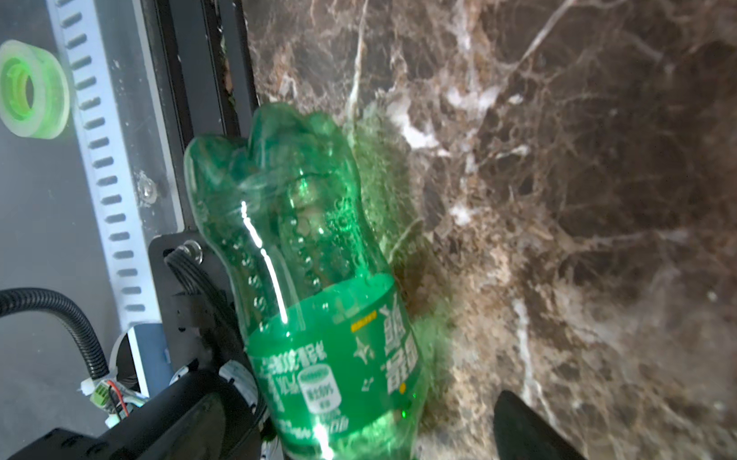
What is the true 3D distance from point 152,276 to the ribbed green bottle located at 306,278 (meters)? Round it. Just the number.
0.13
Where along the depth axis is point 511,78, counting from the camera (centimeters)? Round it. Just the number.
12
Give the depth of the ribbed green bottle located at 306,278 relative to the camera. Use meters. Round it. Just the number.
0.10
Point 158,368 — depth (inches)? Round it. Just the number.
8
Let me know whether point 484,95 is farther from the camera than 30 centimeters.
No.
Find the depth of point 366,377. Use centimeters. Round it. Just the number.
9
